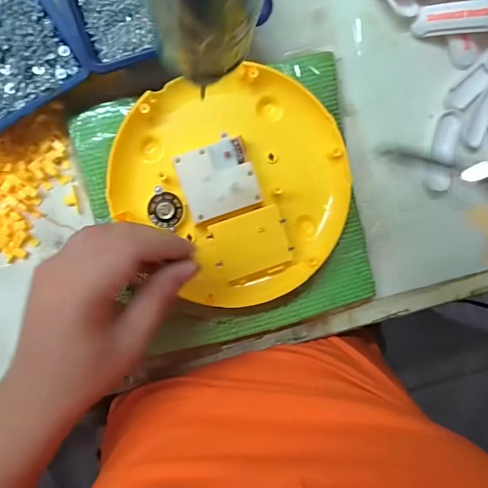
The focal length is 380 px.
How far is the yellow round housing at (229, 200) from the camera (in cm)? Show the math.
Opposite edges: (106, 185), (352, 185)
Physical size: about 19.7 cm
Size in pixels = 352 - 106 = 246 px
Depth = focal length * physical size / size in pixels = 380 * 19.7 / 246 = 30.4 cm
